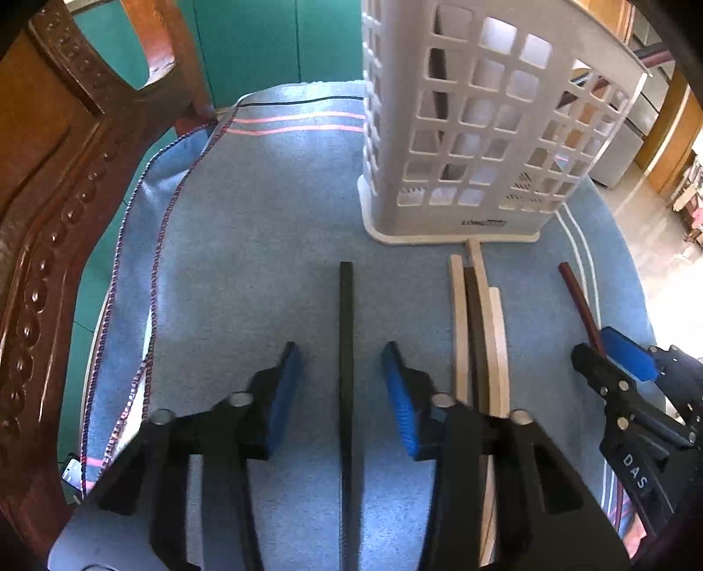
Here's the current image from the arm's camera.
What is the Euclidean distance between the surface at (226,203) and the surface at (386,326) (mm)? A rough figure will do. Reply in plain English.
Straight-line distance, the surface at (226,203) to the surface at (386,326): 119 millimeters.
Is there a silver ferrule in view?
No.
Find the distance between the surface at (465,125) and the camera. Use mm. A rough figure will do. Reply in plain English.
The estimated depth of the surface at (465,125) from the camera is 85 millimeters.
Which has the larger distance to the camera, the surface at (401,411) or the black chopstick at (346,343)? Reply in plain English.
Of the surface at (401,411) and the black chopstick at (346,343), the camera is farther from the black chopstick at (346,343).
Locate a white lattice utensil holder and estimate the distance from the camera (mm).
(475,145), 94 millimeters
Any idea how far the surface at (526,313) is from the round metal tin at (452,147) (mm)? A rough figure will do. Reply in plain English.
I can't spot any round metal tin.
